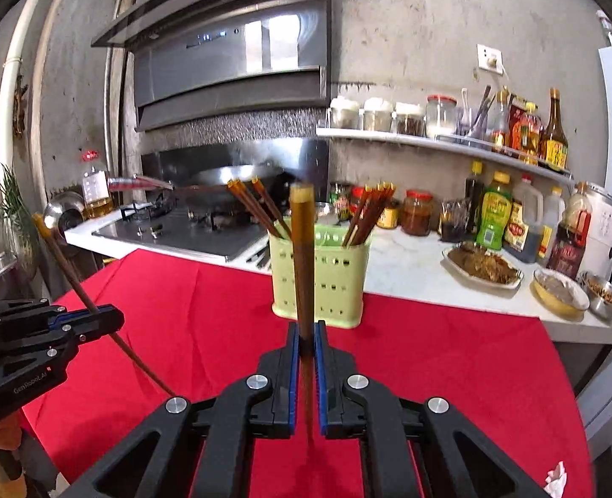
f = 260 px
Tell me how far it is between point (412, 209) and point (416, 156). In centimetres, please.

~17.5 centimetres

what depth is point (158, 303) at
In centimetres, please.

~41.5 centimetres

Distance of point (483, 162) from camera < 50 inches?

yep

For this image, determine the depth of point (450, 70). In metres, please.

~0.568 metres

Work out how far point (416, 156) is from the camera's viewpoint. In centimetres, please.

~72.2 centimetres

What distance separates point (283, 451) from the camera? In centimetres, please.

~20.0 centimetres

